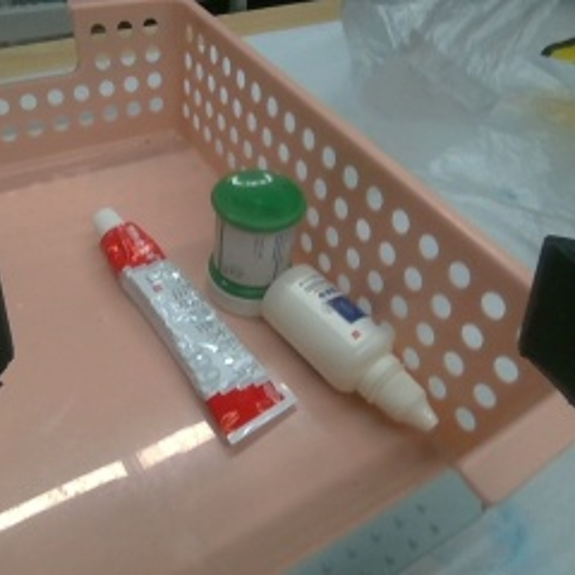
Operator: Seen from the wrist camera, is moving the small green-capped jar toward the pink perforated basket at (403, 240) a move to the right or to the left?
Robot: right
Operator: Suppose the fingers open to 1.9 centimeters. Is the small green-capped jar too wide to slip between them?
Robot: yes
Operator: To get to the white dropper bottle, what vertical direction in the photo does the small green-capped jar need to move in?
Robot: down
Operator: To put the small green-capped jar where the white dropper bottle is, should it go right or left in the photo?
Robot: right
